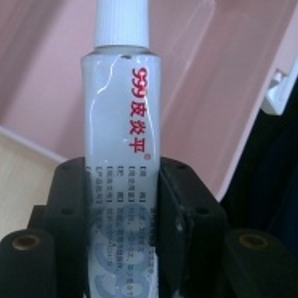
Question: Which is at a greater distance from the camera, the tube near (119,123) or point (8,66)? Answer in JSON.
Answer: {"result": "point (8,66)"}

Question: Which is at a greater distance from the camera, point (270,218) or point (24,66)? Answer in JSON.
Answer: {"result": "point (270,218)"}

Question: Which is at a greater distance from the camera, point (71,287) or point (23,205)? Answer in JSON.
Answer: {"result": "point (23,205)"}

Question: Which is at a greater distance from the camera, point (215,147) or point (68,260)? Answer in JSON.
Answer: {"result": "point (215,147)"}

